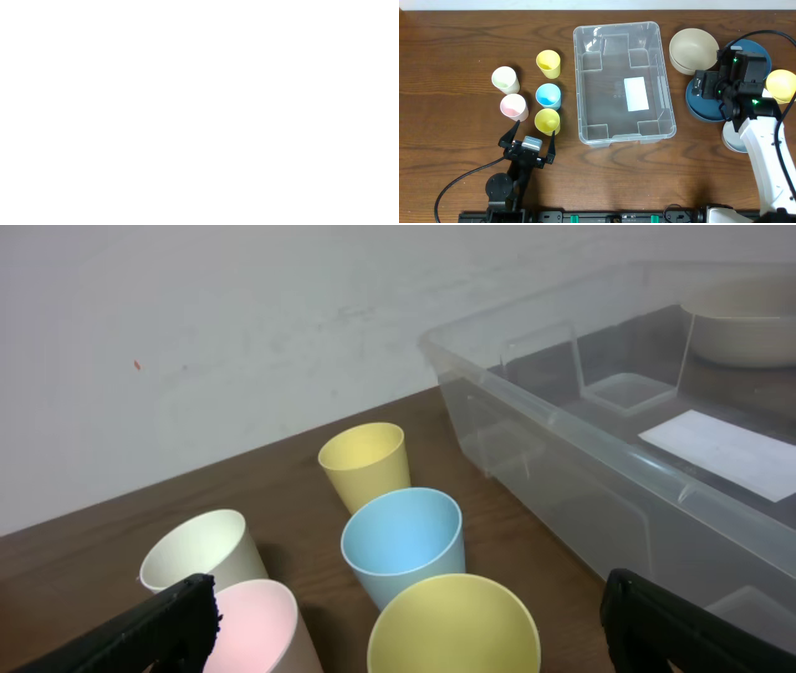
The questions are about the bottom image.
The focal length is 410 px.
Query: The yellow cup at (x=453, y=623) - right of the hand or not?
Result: yes
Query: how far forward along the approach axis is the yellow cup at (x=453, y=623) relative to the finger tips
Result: Roughly 8.7 centimeters ahead of the tips.
